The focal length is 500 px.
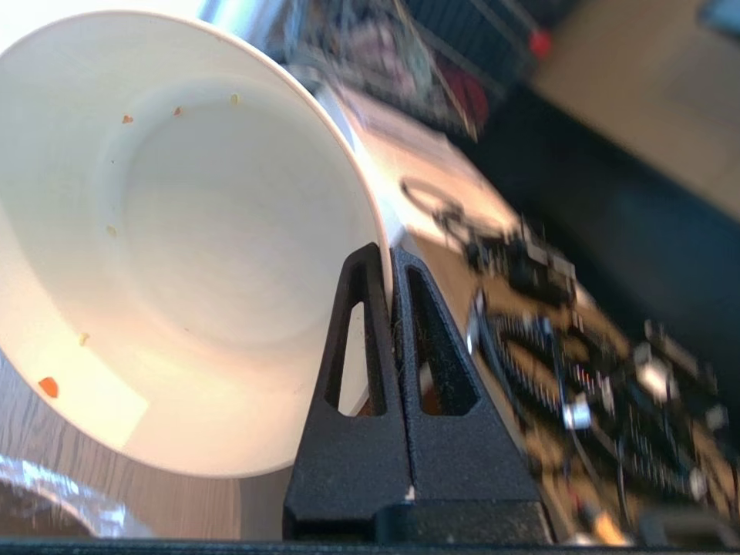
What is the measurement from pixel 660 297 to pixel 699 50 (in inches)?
15.53

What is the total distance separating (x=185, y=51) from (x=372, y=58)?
3.055ft

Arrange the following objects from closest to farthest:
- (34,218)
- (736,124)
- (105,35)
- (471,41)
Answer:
(105,35) → (34,218) → (736,124) → (471,41)

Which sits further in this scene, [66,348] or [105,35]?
[66,348]

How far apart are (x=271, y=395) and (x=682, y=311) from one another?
77.1 centimetres

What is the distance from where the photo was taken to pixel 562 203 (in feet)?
3.14

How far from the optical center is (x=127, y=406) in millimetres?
148

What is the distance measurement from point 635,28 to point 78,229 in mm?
1036

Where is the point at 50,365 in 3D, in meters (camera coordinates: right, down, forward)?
(-0.095, 0.026, 0.140)

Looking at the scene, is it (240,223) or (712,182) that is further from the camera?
(712,182)

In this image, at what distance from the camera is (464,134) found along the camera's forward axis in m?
1.10

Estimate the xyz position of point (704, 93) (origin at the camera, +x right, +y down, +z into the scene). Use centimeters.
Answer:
(50.8, -27.9, 77.3)

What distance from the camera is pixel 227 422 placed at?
0.15m

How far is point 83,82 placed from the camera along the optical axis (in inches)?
4.94

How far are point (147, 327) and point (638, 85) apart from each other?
95.3 centimetres

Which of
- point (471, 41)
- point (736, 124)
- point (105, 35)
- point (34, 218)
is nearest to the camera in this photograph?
point (105, 35)

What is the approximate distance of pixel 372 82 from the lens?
3.257 feet

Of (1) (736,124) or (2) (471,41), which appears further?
(2) (471,41)

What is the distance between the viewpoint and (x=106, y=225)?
15.7cm

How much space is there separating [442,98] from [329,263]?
3.187 feet

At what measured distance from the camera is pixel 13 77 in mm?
116

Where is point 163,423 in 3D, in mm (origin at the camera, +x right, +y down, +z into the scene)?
(-64, 45, 149)

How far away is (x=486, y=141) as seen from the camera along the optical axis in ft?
3.66
